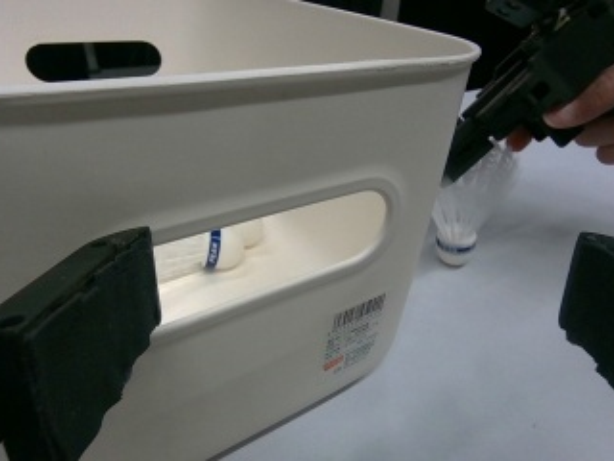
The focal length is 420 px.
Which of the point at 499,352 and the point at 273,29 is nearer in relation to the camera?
the point at 499,352

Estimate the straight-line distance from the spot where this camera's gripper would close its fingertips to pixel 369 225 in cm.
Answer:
10.1

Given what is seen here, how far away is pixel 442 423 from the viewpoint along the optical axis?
0.596 feet

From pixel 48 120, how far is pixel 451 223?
0.798ft

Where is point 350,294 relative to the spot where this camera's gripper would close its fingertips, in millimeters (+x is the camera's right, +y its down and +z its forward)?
(1, 16, 33)

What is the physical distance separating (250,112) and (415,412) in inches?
6.16

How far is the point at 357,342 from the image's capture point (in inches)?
6.54

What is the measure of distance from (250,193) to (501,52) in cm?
140.0

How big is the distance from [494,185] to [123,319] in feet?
0.82

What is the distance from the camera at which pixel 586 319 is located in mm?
82

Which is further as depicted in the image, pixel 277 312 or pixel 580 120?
pixel 580 120

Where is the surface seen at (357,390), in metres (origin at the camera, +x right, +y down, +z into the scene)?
(0.024, 0.075, 0.192)

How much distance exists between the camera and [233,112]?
0.285 feet

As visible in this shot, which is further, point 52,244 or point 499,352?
point 499,352

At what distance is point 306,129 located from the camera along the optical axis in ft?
0.33

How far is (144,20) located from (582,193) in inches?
15.90

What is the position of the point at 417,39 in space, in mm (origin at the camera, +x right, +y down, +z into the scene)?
(43, -75, 161)

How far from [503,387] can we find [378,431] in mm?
69

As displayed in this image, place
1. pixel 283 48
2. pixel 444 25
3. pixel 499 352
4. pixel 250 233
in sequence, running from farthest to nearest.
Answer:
1. pixel 444 25
2. pixel 250 233
3. pixel 283 48
4. pixel 499 352

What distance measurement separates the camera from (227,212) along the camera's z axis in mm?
100

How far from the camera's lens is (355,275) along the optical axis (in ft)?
0.46

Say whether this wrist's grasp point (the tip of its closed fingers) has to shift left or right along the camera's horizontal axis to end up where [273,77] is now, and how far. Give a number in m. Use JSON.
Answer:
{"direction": "left", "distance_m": 0.021}

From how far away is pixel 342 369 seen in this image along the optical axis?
17.2 cm

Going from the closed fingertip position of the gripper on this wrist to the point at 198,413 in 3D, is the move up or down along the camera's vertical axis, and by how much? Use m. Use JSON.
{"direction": "down", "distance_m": 0.052}

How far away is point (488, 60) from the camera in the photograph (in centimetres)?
128.5

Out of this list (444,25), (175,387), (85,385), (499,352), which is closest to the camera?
(85,385)

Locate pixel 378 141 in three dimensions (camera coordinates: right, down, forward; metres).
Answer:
(0.020, -0.024, 0.113)
